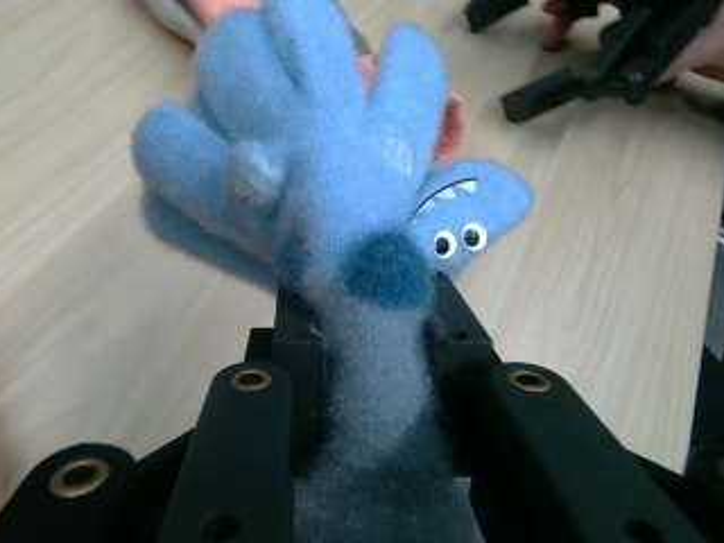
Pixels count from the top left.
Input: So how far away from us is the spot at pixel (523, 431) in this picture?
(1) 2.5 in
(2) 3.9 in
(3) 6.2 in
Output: (1) 2.5 in
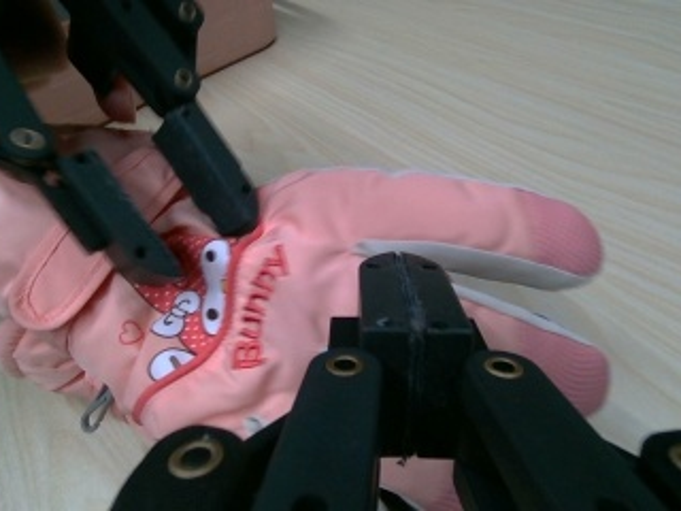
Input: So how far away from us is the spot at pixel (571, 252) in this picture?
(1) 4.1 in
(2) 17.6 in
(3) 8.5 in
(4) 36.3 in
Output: (1) 4.1 in
